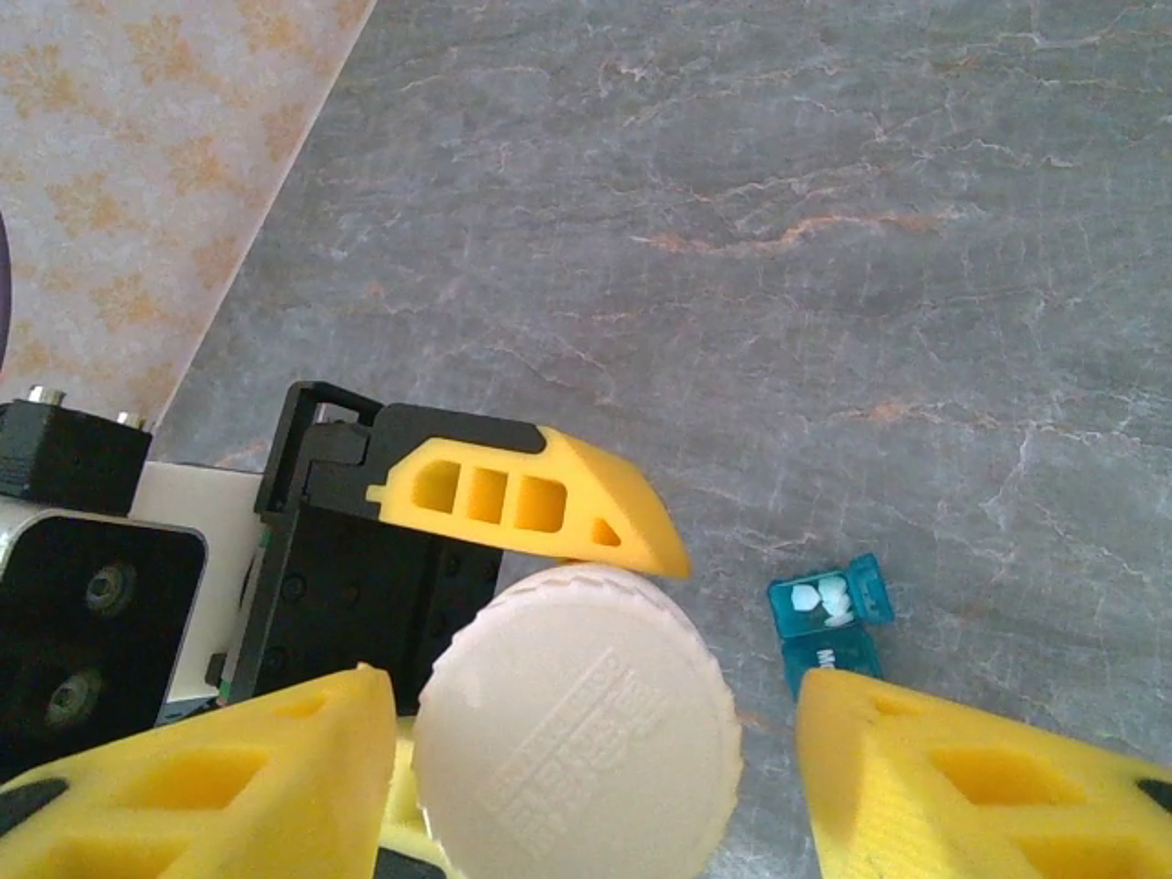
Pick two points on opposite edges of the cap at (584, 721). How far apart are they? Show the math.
Physical size ≈ 3.9 cm
Edges: (416, 721), (735, 721)
Size in the image = 735 - 416 = 319 px
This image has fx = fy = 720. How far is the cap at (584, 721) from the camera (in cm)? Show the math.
Depth = focal length × physical size / size in the image = 720 × 3.9 / 319 = 8.8 cm
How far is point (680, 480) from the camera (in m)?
0.40
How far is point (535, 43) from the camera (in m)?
0.51
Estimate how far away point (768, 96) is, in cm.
41.6
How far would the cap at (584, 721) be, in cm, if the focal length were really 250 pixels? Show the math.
Depth = focal length × physical size / size in the image = 250 × 3.9 / 319 = 3.1 cm
